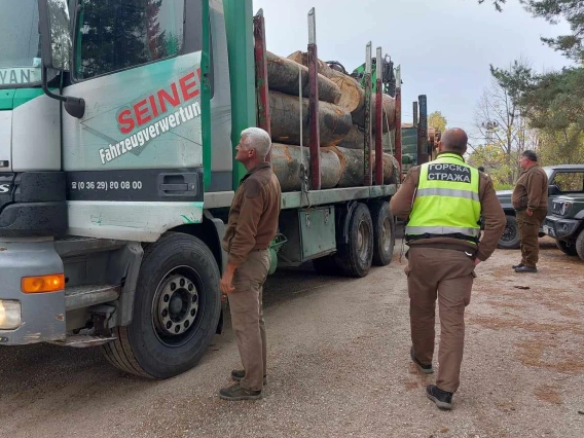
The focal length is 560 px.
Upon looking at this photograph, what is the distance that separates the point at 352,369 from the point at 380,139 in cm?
447

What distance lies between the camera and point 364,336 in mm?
5040

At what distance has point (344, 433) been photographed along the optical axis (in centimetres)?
319

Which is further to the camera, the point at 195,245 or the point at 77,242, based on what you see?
the point at 195,245

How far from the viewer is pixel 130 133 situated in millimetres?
3221

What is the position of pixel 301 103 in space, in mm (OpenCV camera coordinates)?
(98, -1209, 5801)

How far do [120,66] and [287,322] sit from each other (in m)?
3.14

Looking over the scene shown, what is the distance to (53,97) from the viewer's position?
3.07 meters

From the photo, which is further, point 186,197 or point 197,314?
point 197,314

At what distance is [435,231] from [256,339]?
136 cm

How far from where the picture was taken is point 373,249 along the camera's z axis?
8402 mm

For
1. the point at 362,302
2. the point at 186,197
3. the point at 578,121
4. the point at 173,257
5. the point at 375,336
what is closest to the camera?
the point at 186,197

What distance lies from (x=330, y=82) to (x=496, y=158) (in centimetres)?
3054

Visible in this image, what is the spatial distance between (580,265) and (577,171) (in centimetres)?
201

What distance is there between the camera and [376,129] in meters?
7.89

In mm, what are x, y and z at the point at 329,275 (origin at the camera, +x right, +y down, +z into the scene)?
(524, 791, 7971)

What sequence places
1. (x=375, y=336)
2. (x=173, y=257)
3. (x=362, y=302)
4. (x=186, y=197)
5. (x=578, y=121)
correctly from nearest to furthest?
(x=186, y=197)
(x=173, y=257)
(x=375, y=336)
(x=362, y=302)
(x=578, y=121)

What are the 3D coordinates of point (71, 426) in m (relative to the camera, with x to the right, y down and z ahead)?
(-1.32, 1.24, 3.28)

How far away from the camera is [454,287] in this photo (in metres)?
3.68

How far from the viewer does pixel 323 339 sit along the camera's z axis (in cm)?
494

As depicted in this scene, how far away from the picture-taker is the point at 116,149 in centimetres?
325

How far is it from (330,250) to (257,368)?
11.0 ft

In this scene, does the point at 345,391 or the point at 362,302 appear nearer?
the point at 345,391
